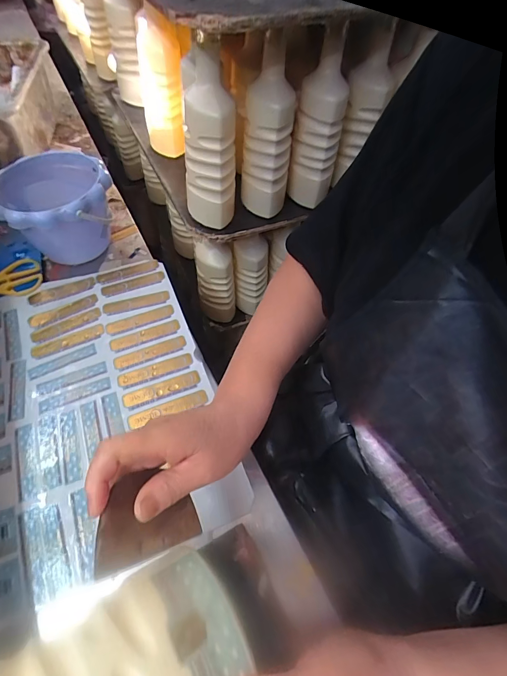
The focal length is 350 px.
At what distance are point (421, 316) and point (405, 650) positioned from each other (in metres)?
0.23

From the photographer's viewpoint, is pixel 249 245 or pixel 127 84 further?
pixel 127 84

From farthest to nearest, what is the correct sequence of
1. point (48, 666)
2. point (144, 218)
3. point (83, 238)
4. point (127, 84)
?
point (144, 218) > point (127, 84) > point (83, 238) > point (48, 666)

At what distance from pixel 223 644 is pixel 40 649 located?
0.11m

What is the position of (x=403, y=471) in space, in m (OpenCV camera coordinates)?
(0.113, 0.100, 0.265)

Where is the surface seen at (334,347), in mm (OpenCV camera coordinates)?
(73, 9, 319)

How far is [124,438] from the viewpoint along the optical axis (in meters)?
0.24

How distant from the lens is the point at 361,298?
0.28 m

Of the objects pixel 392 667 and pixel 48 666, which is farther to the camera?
pixel 392 667

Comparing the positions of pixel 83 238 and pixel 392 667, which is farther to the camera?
pixel 83 238

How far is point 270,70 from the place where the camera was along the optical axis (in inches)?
17.95

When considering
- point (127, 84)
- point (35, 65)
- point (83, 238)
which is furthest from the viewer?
point (127, 84)

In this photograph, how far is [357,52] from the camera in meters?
0.53

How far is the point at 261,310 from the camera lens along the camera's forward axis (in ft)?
1.28

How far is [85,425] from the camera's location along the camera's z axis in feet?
1.33

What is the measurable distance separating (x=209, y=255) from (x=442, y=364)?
1.630ft

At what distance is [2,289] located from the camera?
507 millimetres

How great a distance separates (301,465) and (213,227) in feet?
1.28

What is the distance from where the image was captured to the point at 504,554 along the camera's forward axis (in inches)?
8.82

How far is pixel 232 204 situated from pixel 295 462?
0.39m

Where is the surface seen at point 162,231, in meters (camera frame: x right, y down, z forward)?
(-0.364, -0.426, 1.402)

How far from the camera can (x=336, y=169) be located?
0.60 m

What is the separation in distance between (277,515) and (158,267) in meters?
0.39
